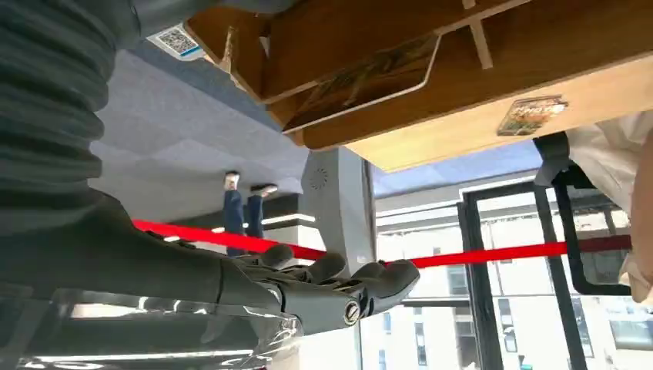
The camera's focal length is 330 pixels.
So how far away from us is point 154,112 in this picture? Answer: Close to 185.7 cm.
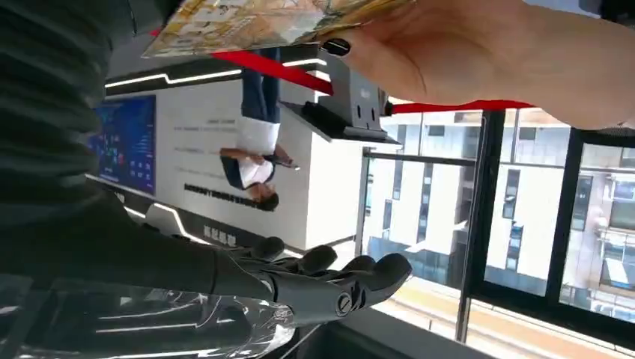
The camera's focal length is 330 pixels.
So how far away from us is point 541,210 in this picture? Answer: Close to 290.7 cm.
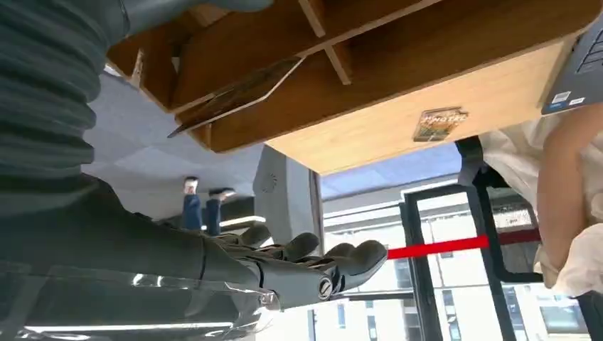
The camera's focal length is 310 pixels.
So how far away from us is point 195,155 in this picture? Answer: Close to 228.9 cm.
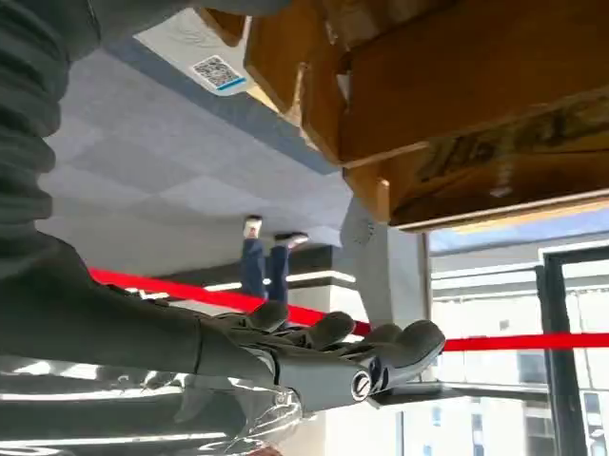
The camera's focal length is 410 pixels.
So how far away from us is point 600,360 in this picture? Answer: Close to 284.2 cm.
